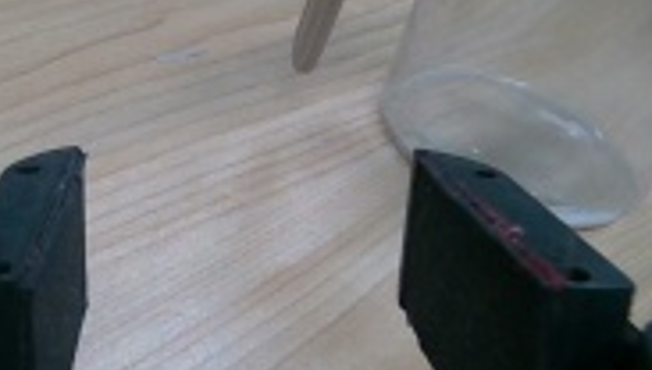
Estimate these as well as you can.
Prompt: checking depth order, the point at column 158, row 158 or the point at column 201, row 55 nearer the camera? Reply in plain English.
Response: Of the point at column 158, row 158 and the point at column 201, row 55, the one in front from the camera's view is the point at column 158, row 158.

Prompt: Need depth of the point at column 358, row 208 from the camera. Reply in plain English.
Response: The estimated depth of the point at column 358, row 208 from the camera is 0.21 m.

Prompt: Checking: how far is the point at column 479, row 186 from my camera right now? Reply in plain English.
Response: Measured from the camera, the point at column 479, row 186 is 0.10 m away.

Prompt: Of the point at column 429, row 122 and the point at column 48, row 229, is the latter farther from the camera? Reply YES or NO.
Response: NO

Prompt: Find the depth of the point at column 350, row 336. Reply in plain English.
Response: The distance from the camera to the point at column 350, row 336 is 0.17 m.

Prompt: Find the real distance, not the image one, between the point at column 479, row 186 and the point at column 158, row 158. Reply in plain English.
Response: As the crow flies, the point at column 479, row 186 to the point at column 158, row 158 is 0.12 m.

